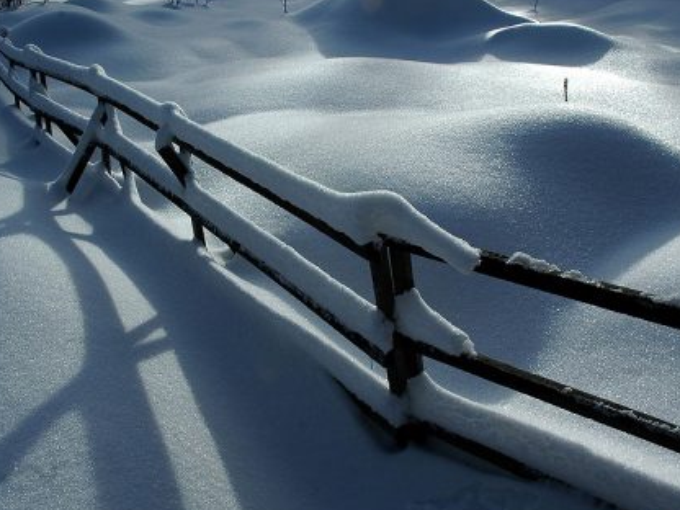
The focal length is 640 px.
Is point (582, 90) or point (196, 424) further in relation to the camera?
point (582, 90)

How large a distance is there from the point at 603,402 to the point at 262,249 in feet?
5.78

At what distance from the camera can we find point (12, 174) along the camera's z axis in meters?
6.20

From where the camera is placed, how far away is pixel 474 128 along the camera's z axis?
5614mm

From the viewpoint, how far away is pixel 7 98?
30.2 feet

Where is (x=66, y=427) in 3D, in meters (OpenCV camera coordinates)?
(-1.14, 0.72, 2.58)

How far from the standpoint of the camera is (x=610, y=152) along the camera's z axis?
531 cm

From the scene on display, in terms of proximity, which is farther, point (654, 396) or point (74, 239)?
point (74, 239)

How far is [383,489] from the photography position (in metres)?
2.49

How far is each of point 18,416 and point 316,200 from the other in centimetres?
155

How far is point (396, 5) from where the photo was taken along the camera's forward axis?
43.2 ft

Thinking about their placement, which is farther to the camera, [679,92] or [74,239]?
[679,92]

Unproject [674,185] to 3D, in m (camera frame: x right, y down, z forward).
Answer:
(2.58, -0.54, 5.10)

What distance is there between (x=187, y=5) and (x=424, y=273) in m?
16.5

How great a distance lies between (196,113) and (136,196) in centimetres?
306

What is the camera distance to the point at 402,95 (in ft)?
25.5

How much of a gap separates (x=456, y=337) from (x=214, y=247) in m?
2.50

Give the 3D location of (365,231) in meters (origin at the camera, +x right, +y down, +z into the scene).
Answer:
(0.09, -0.09, 2.32)

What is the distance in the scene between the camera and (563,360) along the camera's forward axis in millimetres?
3405

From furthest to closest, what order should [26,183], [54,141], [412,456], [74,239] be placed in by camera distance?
[54,141], [26,183], [74,239], [412,456]

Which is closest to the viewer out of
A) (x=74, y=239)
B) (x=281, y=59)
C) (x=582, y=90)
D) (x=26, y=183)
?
(x=74, y=239)

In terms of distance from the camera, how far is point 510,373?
7.40 ft

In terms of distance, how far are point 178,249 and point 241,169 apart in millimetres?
1206
